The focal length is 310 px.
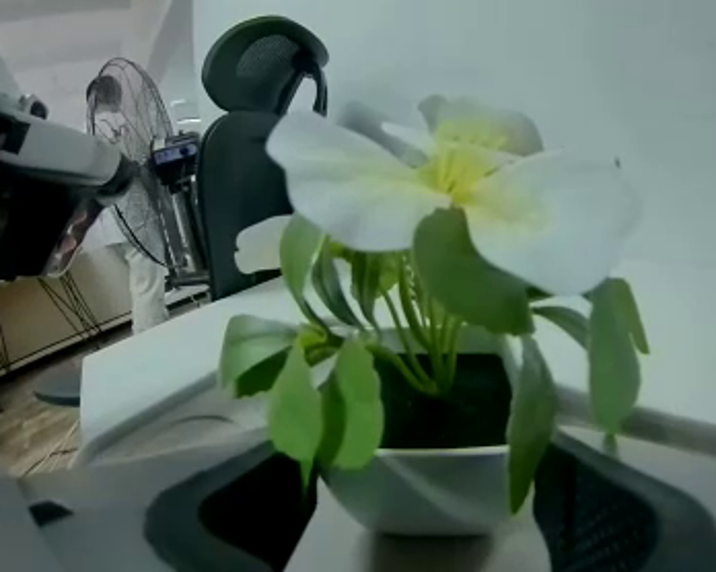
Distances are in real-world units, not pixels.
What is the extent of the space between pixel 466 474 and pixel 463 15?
2.036 ft

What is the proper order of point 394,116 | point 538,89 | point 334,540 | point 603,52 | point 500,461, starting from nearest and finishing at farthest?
1. point 500,461
2. point 334,540
3. point 603,52
4. point 538,89
5. point 394,116

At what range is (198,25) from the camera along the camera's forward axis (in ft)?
4.181

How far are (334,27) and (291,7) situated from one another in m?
0.239

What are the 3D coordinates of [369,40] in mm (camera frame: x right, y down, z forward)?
(1, -527, 562)

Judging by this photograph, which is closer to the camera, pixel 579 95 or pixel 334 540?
pixel 334 540

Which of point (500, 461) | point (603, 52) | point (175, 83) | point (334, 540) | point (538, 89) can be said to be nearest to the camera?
point (500, 461)

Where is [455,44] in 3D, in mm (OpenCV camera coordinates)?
(152, -421, 430)

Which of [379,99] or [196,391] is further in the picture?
[379,99]

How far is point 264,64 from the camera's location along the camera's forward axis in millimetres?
448

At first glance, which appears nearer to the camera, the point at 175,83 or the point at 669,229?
the point at 669,229

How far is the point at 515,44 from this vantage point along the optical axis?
356 millimetres

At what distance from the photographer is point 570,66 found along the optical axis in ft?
1.021

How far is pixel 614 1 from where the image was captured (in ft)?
0.737

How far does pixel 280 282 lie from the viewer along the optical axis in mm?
476

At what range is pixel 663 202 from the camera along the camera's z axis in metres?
0.280

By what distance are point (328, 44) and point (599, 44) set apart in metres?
0.623

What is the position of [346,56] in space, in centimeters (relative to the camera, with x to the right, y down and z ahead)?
(-4.8, -53.0, 62.6)

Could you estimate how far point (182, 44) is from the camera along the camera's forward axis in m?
1.949

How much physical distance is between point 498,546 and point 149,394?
0.902ft

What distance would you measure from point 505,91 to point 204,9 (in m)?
1.633

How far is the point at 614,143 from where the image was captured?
0.307 metres

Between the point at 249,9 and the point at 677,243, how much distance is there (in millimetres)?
1378
